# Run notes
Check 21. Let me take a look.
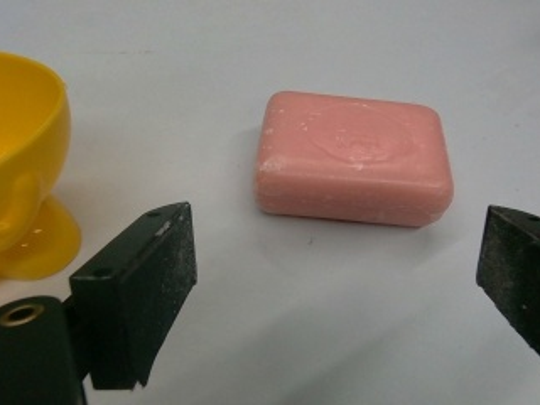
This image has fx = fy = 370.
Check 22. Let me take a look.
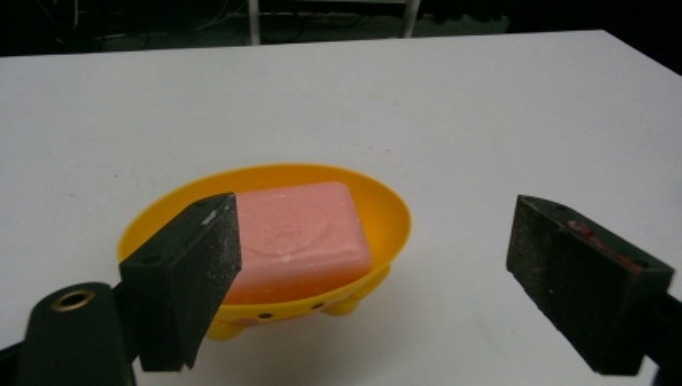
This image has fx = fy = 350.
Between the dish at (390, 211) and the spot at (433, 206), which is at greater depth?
spot at (433, 206)
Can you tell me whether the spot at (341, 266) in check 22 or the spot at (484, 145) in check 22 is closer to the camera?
spot at (341, 266) in check 22
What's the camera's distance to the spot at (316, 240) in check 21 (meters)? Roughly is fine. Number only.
0.15
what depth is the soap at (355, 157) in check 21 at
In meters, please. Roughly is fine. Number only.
0.14
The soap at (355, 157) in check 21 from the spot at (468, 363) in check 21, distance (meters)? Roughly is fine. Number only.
0.08
